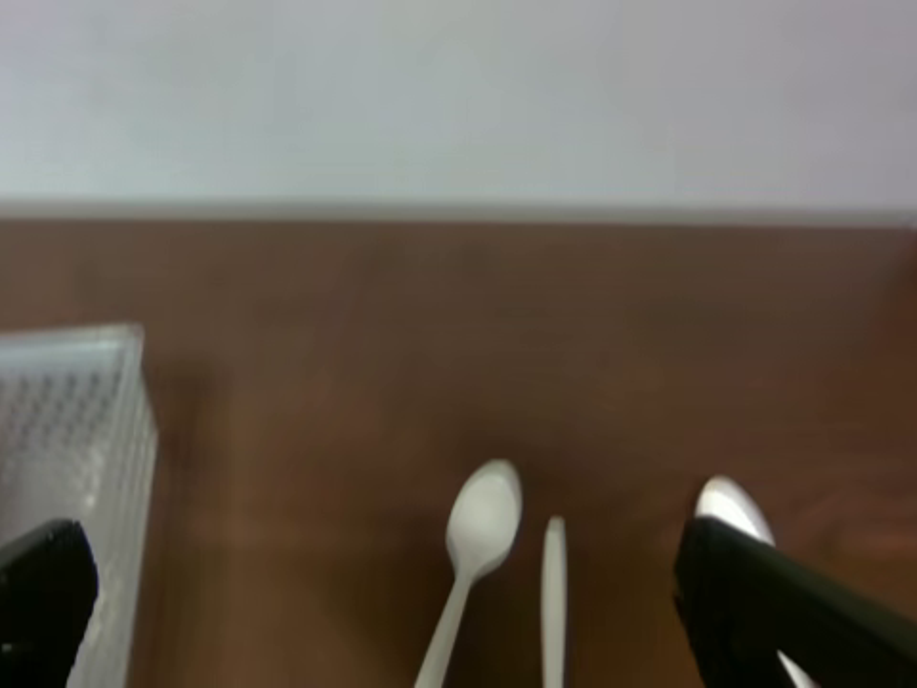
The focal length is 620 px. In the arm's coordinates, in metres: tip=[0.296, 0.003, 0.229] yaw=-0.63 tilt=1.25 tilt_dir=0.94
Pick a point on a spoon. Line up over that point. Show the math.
Spoon: at (486, 513)
Going straight down, the gripper lands: below the picture
Error right in the picture ≈ 0.064 m
Error up in the picture ≈ 0.150 m
Picture right, in the arm's axes = (cos(yaw), sin(yaw)) = (cos(-0.63), sin(-0.63)) = (0.808, -0.589)
Picture up, in the arm's axes = (-sin(yaw), cos(yaw)) = (0.589, 0.808)
Move = error right × picture right + error up × picture up = 0.064 × (0.808, -0.589) + 0.150 × (0.589, 0.808) = (0.140, 0.084) m
Goal = tip + move = (0.296, 0.003) + (0.140, 0.084) = (0.436, 0.087) m
Length of the move = √(0.140² + 0.084²) = 0.163 m
Already lined up (within 0.02 m)? 0.163 ≥ 0.02, so no
